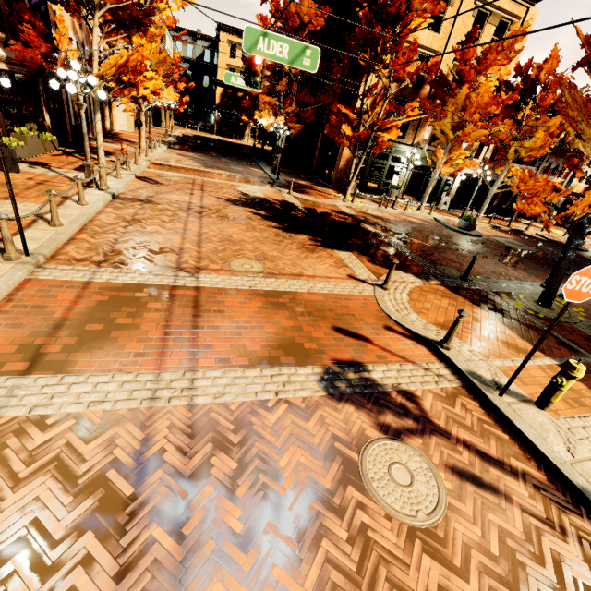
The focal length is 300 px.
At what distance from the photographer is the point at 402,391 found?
4.83 meters

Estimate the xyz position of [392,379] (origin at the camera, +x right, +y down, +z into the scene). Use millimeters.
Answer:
(1657, 1422, 5027)

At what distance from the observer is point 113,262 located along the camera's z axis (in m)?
6.60

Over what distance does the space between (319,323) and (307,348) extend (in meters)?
0.91

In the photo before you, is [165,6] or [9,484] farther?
[165,6]

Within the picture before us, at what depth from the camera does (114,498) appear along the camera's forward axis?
2791mm

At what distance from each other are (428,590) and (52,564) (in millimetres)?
3175

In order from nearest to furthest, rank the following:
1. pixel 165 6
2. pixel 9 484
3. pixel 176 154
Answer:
pixel 9 484 → pixel 165 6 → pixel 176 154

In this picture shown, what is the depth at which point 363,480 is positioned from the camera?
11.1 feet

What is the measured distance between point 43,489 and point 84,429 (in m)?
0.63

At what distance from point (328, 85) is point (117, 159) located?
2006 cm

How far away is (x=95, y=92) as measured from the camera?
40.8ft

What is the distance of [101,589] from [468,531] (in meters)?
3.46

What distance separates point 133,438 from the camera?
3312 millimetres

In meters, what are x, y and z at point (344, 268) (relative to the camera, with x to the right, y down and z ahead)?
(1.51, -0.83, 9.05)

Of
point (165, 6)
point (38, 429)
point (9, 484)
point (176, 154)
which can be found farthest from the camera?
point (176, 154)

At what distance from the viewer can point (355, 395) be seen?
4535 millimetres

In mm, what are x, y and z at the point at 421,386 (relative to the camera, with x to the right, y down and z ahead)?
(2136, 1541, 5008)

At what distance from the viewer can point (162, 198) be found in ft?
38.7

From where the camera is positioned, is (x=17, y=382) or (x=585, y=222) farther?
(x=585, y=222)

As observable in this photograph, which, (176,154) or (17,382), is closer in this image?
(17,382)

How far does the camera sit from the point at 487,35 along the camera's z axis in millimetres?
19438

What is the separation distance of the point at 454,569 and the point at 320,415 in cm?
198
